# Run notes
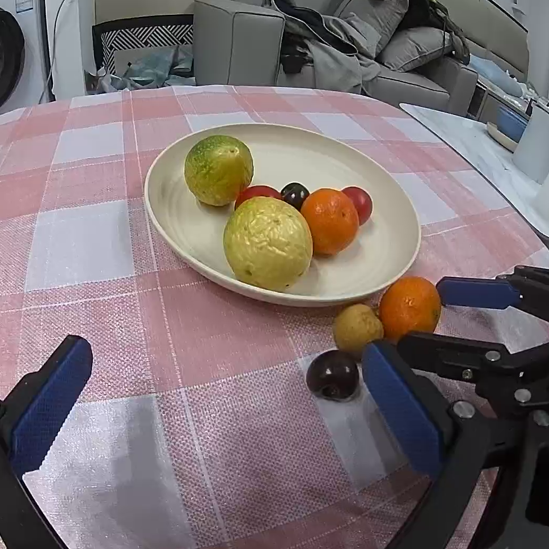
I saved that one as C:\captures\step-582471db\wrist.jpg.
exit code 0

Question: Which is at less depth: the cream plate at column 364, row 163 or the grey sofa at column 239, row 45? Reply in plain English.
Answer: The cream plate.

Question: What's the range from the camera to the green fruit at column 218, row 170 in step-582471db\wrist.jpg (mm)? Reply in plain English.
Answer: Around 199 mm.

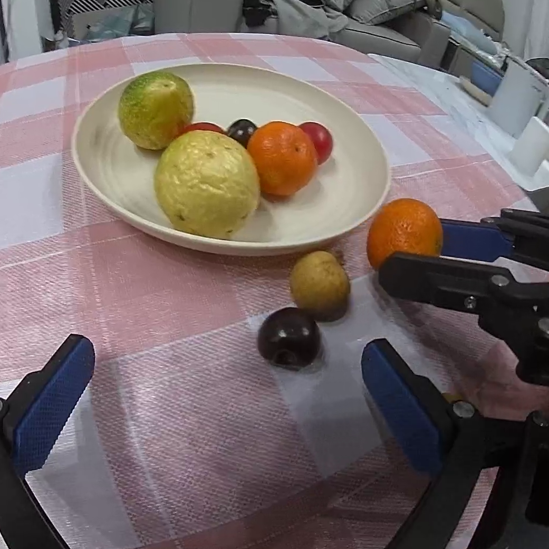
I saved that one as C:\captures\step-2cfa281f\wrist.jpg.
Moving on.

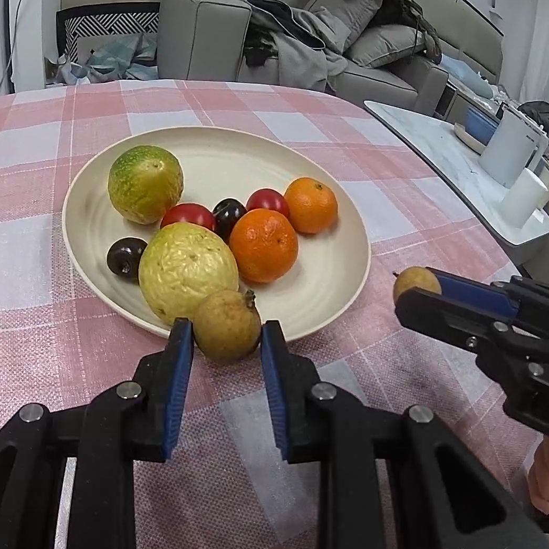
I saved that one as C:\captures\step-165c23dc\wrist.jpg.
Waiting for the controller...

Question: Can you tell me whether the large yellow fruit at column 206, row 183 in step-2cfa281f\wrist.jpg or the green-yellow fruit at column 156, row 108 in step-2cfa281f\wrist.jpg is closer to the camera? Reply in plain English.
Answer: The large yellow fruit, by the look of it.

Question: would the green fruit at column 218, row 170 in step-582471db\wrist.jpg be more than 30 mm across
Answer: yep

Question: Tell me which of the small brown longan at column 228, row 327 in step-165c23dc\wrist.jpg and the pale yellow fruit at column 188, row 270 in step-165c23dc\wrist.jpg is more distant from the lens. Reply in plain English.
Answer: The farther one is the pale yellow fruit.

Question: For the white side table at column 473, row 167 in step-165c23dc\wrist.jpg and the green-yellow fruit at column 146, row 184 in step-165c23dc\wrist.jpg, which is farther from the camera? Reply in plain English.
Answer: The white side table is deeper.

